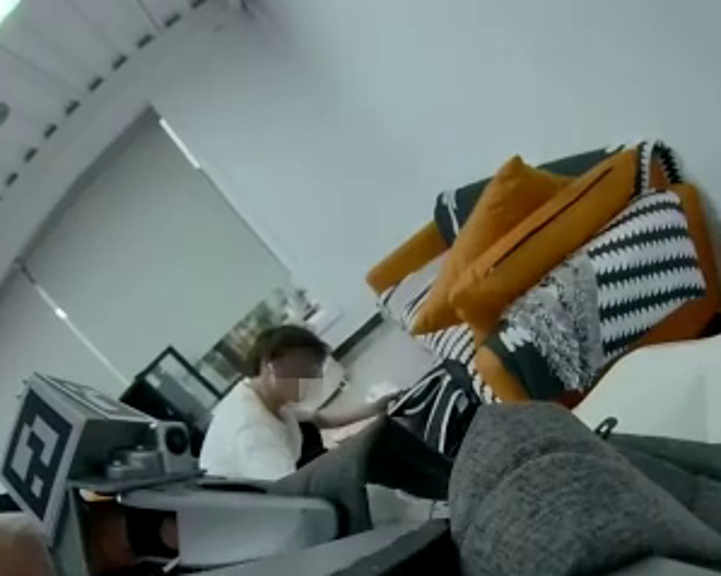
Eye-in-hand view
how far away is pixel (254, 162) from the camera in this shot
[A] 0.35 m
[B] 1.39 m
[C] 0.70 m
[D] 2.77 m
D
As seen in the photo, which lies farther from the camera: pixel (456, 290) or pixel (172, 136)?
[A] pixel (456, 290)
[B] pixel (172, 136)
B
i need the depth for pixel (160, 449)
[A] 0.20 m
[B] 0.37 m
A
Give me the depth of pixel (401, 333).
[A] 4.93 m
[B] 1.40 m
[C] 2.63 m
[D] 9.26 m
C
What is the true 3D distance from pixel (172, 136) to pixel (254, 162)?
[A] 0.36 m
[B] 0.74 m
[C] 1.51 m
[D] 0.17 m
B
